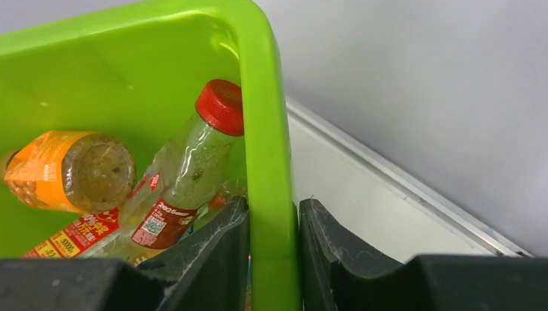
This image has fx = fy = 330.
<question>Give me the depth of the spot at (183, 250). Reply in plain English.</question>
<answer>Approximately 8.4 cm.</answer>
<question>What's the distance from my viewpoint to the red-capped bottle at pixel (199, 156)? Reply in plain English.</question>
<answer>19.6 cm or so.</answer>
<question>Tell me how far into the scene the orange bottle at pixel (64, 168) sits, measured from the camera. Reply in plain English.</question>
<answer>It's 21.8 cm away.</answer>
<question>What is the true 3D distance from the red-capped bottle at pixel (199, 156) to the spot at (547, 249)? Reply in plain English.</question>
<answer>Straight line: 51.5 cm.</answer>
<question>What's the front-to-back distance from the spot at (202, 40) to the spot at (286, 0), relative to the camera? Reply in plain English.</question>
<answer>Close to 21.1 cm.</answer>
